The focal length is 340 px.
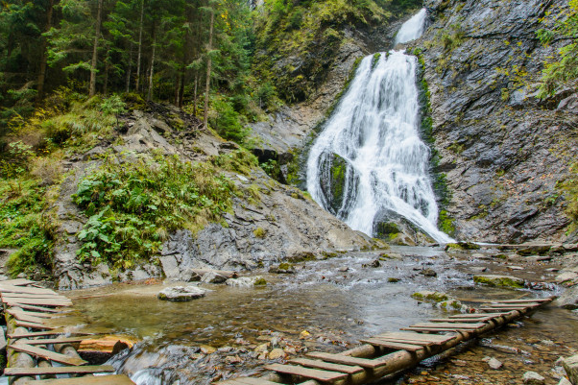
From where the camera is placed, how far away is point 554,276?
28.4 ft

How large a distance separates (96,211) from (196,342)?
6.71 metres

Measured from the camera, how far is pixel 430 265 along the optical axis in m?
10.7

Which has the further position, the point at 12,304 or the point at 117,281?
the point at 117,281

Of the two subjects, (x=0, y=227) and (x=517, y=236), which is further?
(x=517, y=236)

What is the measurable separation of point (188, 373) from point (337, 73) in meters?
31.2

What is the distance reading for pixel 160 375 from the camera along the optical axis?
142 inches

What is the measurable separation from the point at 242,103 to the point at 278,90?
7.93 meters

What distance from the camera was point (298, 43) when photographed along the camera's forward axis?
33438 millimetres

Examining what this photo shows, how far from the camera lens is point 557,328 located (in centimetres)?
503

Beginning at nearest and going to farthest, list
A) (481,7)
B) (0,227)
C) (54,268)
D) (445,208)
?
1. (54,268)
2. (0,227)
3. (445,208)
4. (481,7)

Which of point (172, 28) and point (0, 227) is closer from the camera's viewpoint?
point (0, 227)

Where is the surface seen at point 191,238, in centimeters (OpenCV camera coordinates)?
(-295, 137, 1020)

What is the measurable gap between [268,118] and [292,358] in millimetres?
24918

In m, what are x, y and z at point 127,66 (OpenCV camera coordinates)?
(-9.81, -7.64, 19.99)

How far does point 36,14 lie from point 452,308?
23.8 m

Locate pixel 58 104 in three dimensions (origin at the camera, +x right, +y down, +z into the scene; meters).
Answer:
(-11.63, -4.47, 16.60)

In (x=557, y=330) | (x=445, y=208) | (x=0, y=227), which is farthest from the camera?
(x=445, y=208)

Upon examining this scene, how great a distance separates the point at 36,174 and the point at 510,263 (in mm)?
16122

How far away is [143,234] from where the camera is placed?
936 centimetres

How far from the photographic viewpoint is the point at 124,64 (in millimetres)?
20039

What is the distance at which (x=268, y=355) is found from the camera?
3.96m

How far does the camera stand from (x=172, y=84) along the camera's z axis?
20.7 metres
